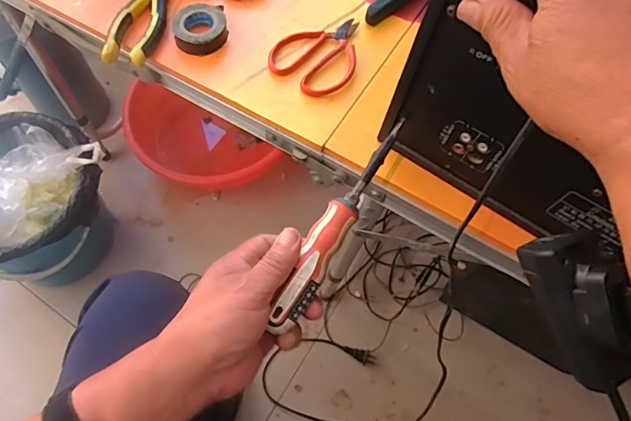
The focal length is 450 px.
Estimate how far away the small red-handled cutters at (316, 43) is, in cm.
45.1
